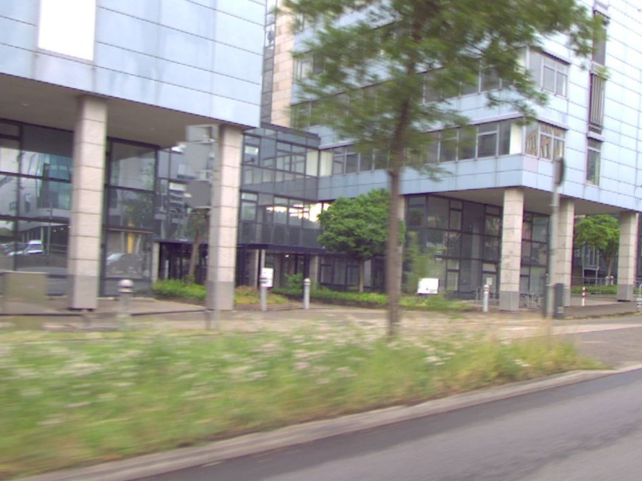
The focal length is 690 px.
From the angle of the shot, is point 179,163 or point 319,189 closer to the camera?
point 179,163

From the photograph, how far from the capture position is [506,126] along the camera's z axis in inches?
1496

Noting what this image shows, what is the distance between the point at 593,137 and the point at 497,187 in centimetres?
632

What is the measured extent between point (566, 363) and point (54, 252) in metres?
20.7

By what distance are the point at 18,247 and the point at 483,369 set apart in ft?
67.7

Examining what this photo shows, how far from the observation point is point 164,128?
24.8 meters

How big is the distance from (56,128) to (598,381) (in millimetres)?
21840

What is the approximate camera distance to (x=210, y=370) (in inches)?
284

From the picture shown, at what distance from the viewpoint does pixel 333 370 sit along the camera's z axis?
6923 mm

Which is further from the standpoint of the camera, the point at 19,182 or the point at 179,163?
the point at 179,163

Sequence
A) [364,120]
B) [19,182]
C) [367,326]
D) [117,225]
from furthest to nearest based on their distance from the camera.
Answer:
[117,225]
[19,182]
[367,326]
[364,120]

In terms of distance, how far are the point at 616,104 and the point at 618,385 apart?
3547cm

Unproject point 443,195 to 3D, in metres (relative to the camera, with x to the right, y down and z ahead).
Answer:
(6.97, -2.49, 40.04)

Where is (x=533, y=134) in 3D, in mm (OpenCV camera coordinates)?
(11924, -5733, 39764)

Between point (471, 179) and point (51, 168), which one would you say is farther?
point (471, 179)

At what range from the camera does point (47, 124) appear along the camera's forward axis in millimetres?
25016

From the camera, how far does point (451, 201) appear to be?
134ft

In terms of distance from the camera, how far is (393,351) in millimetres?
8575

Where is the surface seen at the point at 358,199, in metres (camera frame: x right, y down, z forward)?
(2.02, -2.15, 37.93)

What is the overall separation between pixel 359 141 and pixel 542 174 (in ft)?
88.1

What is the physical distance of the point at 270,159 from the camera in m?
43.1

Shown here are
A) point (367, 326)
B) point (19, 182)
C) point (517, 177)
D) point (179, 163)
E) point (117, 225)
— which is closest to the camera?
point (367, 326)

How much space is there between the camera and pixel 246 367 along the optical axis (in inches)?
256
